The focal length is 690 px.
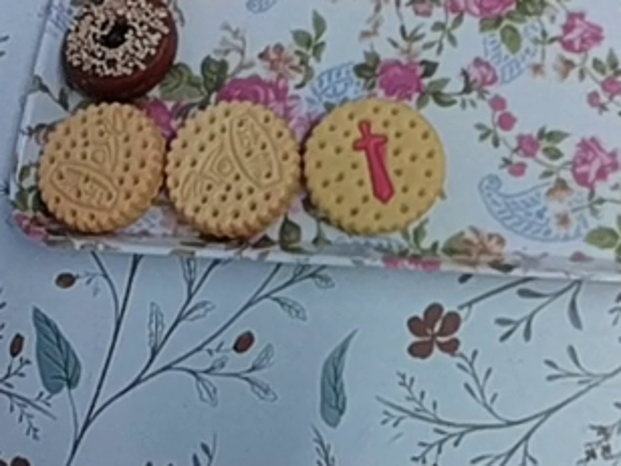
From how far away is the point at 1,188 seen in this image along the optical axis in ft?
0.838

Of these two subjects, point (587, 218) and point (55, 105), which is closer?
point (587, 218)

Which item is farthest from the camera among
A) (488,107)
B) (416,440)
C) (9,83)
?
(9,83)

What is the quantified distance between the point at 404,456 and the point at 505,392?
0.131 feet

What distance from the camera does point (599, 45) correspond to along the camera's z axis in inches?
9.48

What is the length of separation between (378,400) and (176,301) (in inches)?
3.05

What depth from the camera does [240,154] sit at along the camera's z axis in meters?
0.232

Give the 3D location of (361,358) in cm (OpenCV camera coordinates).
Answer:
(1.7, 4.2, 22.6)

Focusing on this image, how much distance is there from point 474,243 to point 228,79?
0.108 meters

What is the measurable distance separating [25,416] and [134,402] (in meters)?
0.045

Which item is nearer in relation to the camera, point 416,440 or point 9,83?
point 416,440

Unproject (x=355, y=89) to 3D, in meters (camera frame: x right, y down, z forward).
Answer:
(0.016, -0.052, 0.246)

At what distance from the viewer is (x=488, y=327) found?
0.224 m

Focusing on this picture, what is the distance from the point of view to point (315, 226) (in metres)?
0.236

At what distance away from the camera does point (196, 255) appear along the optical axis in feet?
0.730

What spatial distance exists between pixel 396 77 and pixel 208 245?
90 millimetres

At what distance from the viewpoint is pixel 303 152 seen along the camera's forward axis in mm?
242

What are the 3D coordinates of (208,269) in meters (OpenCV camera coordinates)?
(-0.036, 0.012, 0.239)

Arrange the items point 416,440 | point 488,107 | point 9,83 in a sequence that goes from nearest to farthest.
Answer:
point 416,440 → point 488,107 → point 9,83

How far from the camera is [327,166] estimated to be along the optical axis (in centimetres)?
23.2

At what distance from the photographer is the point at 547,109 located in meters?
0.237

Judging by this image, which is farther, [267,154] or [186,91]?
[186,91]

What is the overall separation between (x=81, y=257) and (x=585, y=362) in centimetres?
18.3
